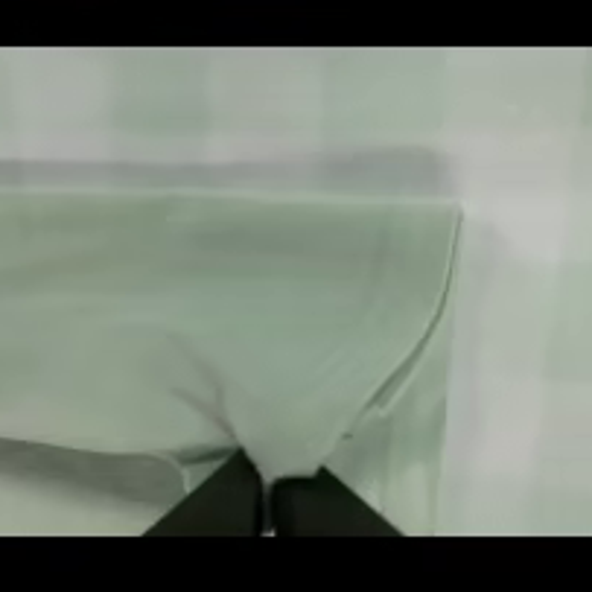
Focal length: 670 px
Prompt: How far is it from the spot at pixel (266,65) over to the spot at pixel (409,74) (m)?
Response: 0.047 m

Prompt: What's the range from the camera to the spot at pixel (316,333) (m)?
Response: 0.238 m

Prompt: How much distance separates the camera from the spot at pixel (409,74) (m)?
Response: 0.216 m

Prompt: How far does the spot at pixel (59,263) lie from the point of view of this shot (m)?
Response: 0.249 m

